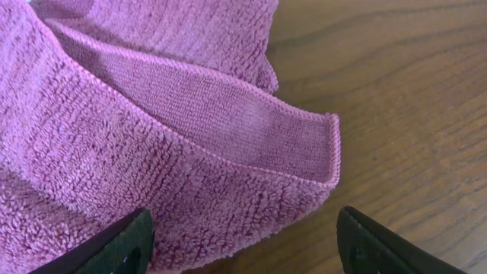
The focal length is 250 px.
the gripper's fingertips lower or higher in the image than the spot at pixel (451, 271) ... Higher.
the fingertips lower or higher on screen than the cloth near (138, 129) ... Lower.
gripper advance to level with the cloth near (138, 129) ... 3 cm.
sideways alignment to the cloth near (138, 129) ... Left by 5 cm.
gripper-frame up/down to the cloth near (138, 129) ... Up by 3 cm.
